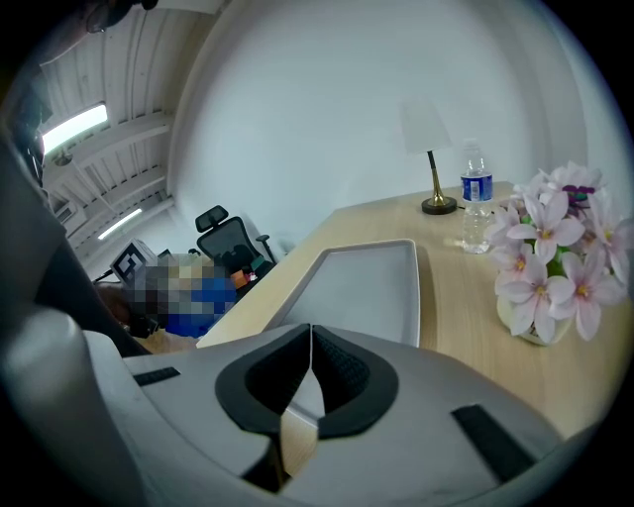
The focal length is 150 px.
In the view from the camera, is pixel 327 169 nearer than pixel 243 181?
Yes

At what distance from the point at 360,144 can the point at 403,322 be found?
844 millimetres

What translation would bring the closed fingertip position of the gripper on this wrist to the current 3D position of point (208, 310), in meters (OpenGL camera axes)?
(-0.174, -0.048, -0.109)

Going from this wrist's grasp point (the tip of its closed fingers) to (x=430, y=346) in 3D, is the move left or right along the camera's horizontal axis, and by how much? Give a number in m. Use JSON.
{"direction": "right", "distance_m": 0.168}

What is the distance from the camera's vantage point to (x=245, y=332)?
12.90 inches

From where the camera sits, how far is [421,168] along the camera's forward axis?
593mm

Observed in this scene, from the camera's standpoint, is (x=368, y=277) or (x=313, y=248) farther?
(x=313, y=248)

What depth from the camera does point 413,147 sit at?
1.170 ft

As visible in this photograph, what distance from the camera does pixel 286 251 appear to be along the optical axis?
1.56m

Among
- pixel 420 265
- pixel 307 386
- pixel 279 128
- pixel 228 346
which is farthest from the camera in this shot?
pixel 279 128

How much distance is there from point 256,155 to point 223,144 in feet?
1.70

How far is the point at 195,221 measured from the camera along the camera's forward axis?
1267 millimetres

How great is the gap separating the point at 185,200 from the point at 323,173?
3.25 m

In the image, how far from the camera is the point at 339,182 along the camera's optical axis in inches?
34.18

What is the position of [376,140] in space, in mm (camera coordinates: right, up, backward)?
(322, 569, -628)

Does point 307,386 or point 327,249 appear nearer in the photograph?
point 307,386

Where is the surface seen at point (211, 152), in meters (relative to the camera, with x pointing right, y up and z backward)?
(-1.153, 1.122, -1.305)

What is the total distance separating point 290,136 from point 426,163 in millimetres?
820

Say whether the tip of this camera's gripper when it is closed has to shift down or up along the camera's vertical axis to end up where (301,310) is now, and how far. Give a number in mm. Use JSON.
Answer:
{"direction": "down", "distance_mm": 75}

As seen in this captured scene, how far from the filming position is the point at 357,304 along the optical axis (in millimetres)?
265

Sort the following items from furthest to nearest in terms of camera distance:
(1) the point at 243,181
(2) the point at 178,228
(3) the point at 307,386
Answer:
1. (2) the point at 178,228
2. (1) the point at 243,181
3. (3) the point at 307,386

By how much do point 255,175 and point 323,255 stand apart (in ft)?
3.73

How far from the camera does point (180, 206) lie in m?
2.91

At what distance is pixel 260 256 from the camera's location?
1.54 meters

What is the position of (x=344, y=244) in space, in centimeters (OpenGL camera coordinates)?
(10.6, 2.6, -51.9)

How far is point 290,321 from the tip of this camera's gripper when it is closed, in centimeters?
21.3

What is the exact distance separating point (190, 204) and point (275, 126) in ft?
8.91
